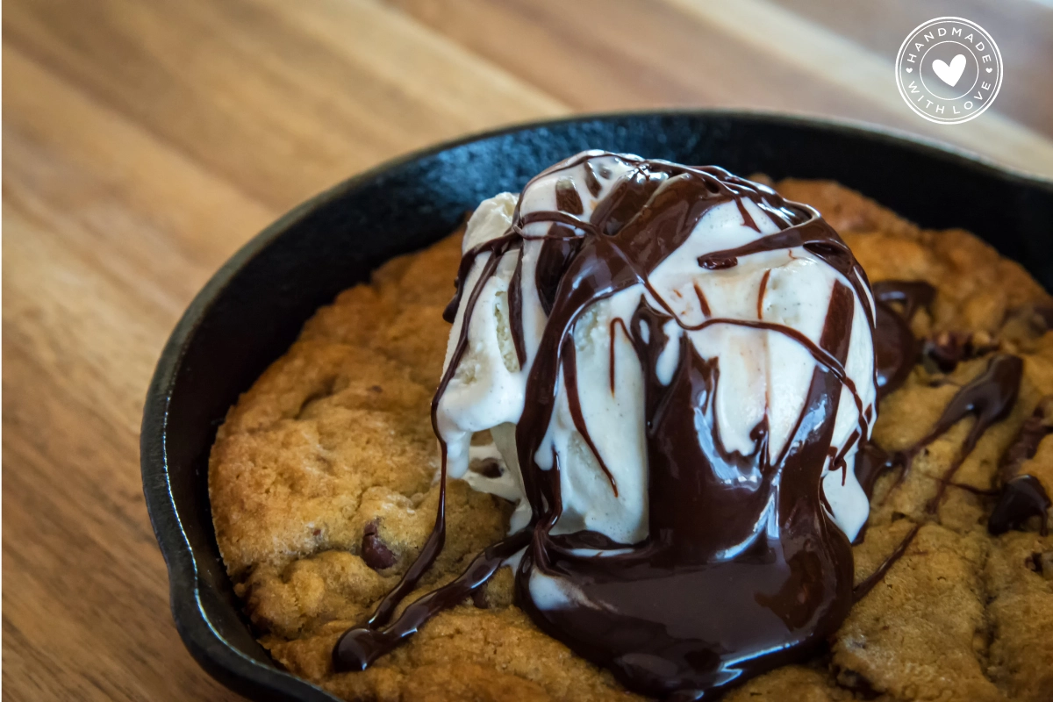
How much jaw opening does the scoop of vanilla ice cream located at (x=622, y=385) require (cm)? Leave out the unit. 6.5
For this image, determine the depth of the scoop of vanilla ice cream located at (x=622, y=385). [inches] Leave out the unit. 7.7
